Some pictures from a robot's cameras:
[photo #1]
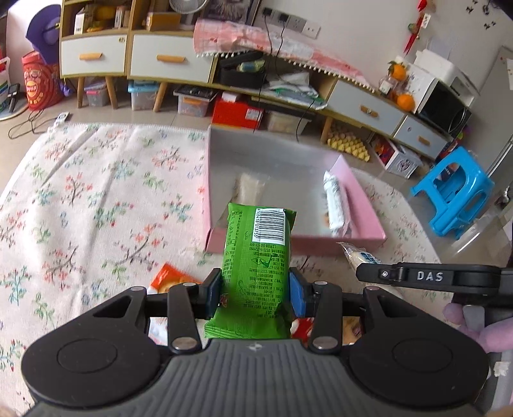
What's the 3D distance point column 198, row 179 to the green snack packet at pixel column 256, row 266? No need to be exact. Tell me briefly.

~9 in

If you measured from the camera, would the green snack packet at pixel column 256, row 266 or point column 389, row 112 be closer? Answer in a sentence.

The green snack packet at pixel column 256, row 266 is in front.

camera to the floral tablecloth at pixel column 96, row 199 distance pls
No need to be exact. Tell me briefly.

Somewhere near 10 in.

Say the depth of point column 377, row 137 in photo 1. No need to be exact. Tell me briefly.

Estimated at 54 in.

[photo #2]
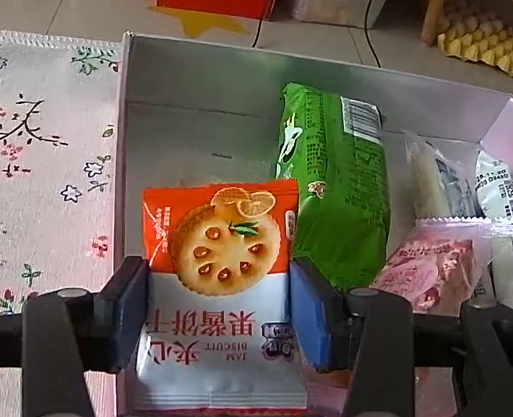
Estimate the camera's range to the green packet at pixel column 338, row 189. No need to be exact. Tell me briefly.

About 9 in from the camera.

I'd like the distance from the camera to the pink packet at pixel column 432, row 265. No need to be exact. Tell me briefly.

8 in, roughly.

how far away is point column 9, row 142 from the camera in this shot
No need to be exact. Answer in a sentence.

The depth is 10 in.

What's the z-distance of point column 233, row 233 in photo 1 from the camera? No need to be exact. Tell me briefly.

6 in from the camera.

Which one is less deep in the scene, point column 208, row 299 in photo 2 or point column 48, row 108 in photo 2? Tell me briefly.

Point column 208, row 299 in photo 2.

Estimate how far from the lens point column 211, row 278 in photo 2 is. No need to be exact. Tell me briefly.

6 in.

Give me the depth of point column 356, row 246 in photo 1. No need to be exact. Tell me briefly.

12 in from the camera.

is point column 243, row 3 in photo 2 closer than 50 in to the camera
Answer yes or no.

yes

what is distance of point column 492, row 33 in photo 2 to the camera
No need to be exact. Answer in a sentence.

I'd estimate 47 in.

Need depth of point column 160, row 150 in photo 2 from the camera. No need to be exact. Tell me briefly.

Roughly 11 in.

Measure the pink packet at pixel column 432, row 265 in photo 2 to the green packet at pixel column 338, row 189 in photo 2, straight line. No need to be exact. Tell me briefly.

roughly 2 in

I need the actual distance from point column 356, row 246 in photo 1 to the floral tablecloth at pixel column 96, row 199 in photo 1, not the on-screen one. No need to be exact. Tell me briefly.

Around 14 in.

